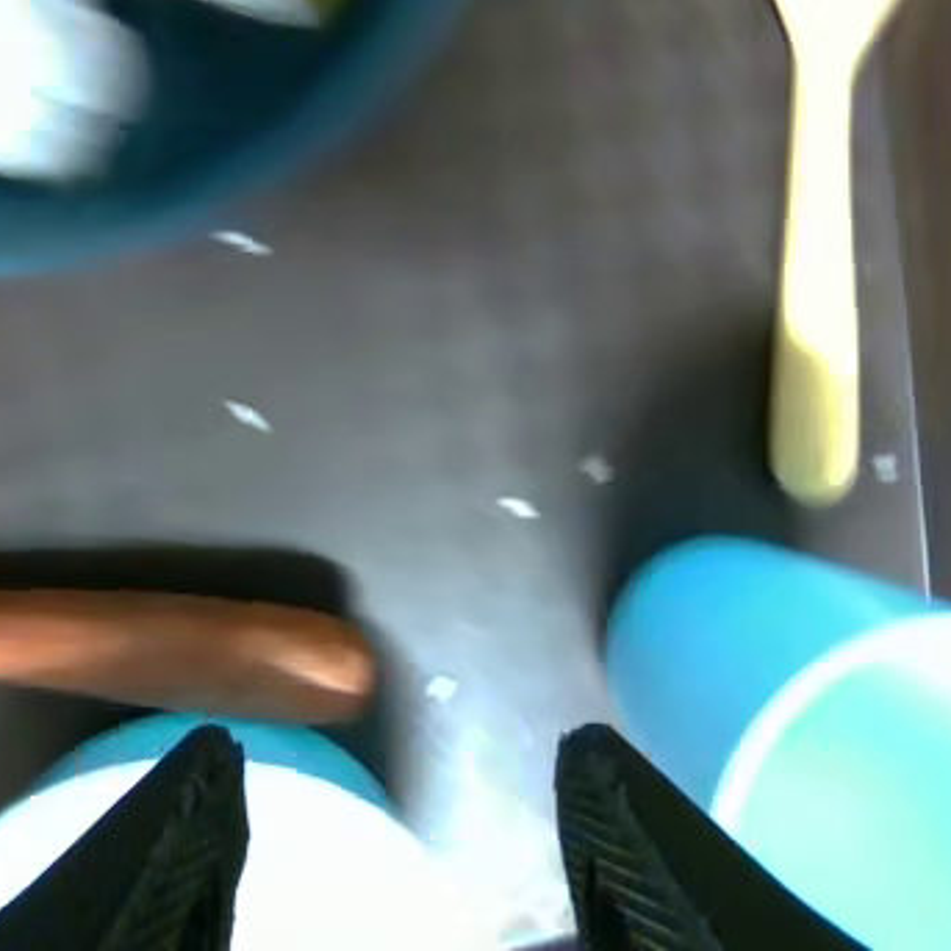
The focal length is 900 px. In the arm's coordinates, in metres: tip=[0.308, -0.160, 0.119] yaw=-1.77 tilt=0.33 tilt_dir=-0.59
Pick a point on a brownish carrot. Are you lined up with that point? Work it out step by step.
Brownish carrot: pixel (167, 650)
Where the gripper would land: (321, 515)
Error right in the picture: about -0.035 m
Error up in the picture: about -0.024 m
Picture right, in the arm's axes = (cos(yaw), sin(yaw)) = (cos(-1.77), sin(-1.77)) = (-0.198, -0.980)
Picture up, in the arm's axes = (-sin(yaw), cos(yaw)) = (0.980, -0.198)
Move = error right * picture right + error up * picture up = -0.035 * (-0.198, -0.980) + (-0.024) * (0.980, -0.198) = (-0.017, 0.039) m
New position = tip + move = (0.308, -0.160) + (-0.017, 0.039) = (0.291, -0.121) m
Distance to move = sqrt((-0.017)^2 + 0.039^2) = 0.043 m
Lined up (within 0.02 m)? 0.043 >= 0.02, so no
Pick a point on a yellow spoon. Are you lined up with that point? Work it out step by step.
Yellow spoon: pixel (813, 425)
Where the gripper would land: (321, 515)
Error right in the picture: about 0.120 m
Error up in the picture: about 0.022 m
Picture right, in the arm's axes = (cos(yaw), sin(yaw)) = (cos(-1.77), sin(-1.77)) = (-0.198, -0.980)
Picture up, in the arm's axes = (-sin(yaw), cos(yaw)) = (0.980, -0.198)
Move = error right * picture right + error up * picture up = 0.120 * (-0.198, -0.980) + 0.022 * (0.980, -0.198) = (-0.002, -0.122) m
New position = tip + move = (0.308, -0.160) + (-0.002, -0.122) = (0.306, -0.282) m
Distance to move = sqrt((-0.002)^2 + (-0.122)^2) = 0.122 m
Lined up (within 0.02 m)? 0.122 >= 0.02, so no
